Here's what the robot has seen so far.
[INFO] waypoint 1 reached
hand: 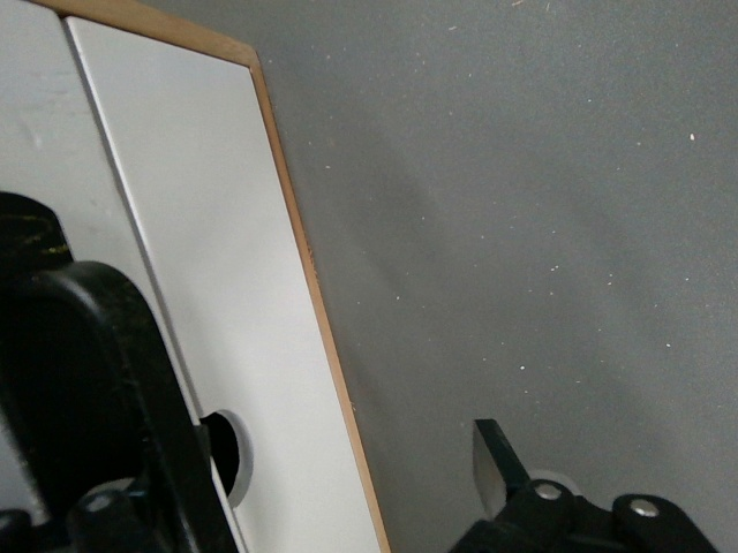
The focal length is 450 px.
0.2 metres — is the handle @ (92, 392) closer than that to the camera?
yes
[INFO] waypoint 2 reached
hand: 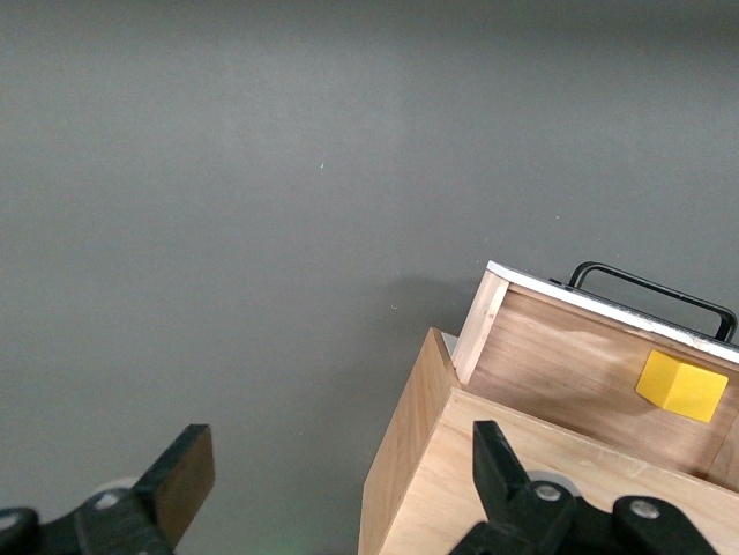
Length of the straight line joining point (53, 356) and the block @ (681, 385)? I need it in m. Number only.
0.774
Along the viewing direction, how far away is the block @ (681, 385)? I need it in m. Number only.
0.424
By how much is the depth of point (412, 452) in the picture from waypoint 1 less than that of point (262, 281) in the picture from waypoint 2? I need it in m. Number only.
0.319
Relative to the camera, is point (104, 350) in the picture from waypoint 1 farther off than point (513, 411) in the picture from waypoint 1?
no
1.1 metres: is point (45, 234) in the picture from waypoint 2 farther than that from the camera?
no
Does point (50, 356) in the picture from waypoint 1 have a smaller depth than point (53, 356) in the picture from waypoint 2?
yes
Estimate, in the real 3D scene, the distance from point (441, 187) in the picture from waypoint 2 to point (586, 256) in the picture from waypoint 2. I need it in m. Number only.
0.208
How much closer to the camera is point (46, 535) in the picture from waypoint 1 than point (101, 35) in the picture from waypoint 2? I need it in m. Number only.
0.446
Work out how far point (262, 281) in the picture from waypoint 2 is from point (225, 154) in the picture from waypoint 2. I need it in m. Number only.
0.169
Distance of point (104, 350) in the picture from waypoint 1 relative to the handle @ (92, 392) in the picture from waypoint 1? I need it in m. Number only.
0.023
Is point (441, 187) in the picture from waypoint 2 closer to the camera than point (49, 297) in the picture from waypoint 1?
no
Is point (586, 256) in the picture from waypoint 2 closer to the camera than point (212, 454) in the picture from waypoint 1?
no
